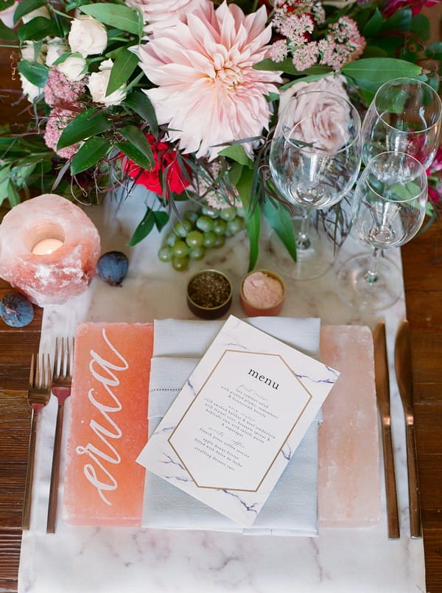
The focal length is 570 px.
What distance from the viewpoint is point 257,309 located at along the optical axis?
869mm

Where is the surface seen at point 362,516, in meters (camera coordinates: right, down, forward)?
(0.19, 0.29, 0.76)

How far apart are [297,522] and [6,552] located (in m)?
0.40

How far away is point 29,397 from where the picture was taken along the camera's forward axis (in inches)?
33.0

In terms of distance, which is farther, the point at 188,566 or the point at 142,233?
the point at 142,233

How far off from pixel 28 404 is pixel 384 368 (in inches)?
21.4

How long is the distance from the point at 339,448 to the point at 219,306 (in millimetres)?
269

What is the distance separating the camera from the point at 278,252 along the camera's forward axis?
1.00 meters

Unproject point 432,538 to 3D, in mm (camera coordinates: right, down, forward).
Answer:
(291, 333, 787)

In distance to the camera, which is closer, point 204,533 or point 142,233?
point 204,533

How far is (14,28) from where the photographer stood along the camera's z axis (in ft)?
3.55

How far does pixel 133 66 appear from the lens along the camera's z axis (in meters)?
0.77

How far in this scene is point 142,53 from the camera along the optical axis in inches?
29.8

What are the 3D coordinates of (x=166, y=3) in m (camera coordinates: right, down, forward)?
(-0.07, -0.38, 0.74)

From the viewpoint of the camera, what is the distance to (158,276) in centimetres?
97

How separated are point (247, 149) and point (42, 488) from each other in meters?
0.57

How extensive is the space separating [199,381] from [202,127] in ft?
1.15

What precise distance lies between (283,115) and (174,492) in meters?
0.52

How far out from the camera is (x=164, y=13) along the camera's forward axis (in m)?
0.75

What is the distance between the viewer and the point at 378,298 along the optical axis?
3.10 ft

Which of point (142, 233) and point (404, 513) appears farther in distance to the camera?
point (142, 233)
